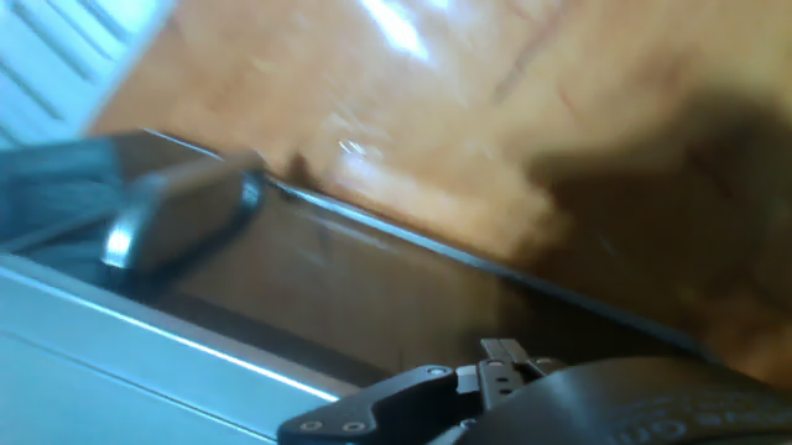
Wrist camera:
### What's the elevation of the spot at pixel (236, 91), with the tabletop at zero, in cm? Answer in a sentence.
Its height is 0.0cm.

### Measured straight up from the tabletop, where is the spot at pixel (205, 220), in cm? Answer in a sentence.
It's 17.2cm up.

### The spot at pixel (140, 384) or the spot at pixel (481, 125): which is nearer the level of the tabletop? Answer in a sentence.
The spot at pixel (481, 125) is lower.

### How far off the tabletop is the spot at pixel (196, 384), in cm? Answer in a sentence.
Its height is 26.7cm.

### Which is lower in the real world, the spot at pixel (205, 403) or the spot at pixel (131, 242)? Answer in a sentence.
It's the spot at pixel (131, 242).

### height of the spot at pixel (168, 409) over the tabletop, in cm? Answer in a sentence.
It's 26.8cm up.

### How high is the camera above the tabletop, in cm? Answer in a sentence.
It's 43.5cm up.

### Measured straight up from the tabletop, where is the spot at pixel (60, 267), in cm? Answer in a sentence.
It's 25.0cm up.

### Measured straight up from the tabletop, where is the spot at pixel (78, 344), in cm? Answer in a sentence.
It's 26.6cm up.

